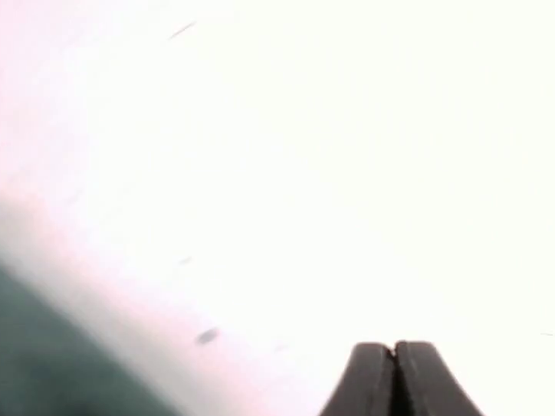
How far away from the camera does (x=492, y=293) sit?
17.7cm

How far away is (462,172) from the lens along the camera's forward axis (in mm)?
199

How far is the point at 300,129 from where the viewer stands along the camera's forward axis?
0.221 meters

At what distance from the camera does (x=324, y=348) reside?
178 millimetres

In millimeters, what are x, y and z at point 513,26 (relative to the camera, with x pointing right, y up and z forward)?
(79, 61, 227)

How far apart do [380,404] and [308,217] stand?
0.368 feet

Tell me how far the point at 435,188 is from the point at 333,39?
7.2cm

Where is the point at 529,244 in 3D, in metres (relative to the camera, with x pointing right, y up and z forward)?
(0.068, -0.010, 0.182)

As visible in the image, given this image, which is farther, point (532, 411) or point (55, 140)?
point (55, 140)

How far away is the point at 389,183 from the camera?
20.2 cm

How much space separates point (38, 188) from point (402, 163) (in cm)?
11.2

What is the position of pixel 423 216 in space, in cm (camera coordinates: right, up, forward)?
(4.1, -0.2, 19.3)

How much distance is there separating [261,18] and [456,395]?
0.188 metres

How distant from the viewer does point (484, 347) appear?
6.67 inches

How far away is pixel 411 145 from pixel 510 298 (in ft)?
0.189

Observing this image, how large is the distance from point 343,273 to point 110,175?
8.2 centimetres

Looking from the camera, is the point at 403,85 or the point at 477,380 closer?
the point at 477,380

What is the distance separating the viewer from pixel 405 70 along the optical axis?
8.90 inches

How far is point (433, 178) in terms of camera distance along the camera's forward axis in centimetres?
20.0

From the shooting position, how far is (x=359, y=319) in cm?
18.0
